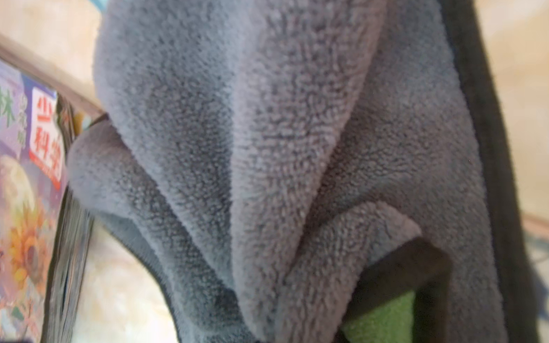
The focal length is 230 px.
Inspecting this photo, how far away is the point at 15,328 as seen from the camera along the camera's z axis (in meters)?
0.227

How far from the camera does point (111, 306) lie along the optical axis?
0.588ft

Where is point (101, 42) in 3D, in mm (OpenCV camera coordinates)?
(-51, -36, 73)

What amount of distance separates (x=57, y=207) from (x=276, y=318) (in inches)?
7.93

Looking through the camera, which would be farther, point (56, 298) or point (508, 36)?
point (56, 298)

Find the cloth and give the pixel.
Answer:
[281,127]

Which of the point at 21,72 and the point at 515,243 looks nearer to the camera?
the point at 515,243

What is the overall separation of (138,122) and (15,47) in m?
0.215

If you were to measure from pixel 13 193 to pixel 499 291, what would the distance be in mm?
325

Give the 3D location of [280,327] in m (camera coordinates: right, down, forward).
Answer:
(0.002, 0.037, 0.061)

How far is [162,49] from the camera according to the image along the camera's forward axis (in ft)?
0.225

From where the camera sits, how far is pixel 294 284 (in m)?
0.063

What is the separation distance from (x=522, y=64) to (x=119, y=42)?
12.9cm

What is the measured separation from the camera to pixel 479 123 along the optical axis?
7.4cm

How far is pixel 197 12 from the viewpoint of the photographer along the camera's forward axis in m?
0.065

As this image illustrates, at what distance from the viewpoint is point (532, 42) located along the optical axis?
7.3cm

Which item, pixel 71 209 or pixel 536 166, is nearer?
pixel 536 166

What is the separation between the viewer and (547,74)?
7.2 centimetres
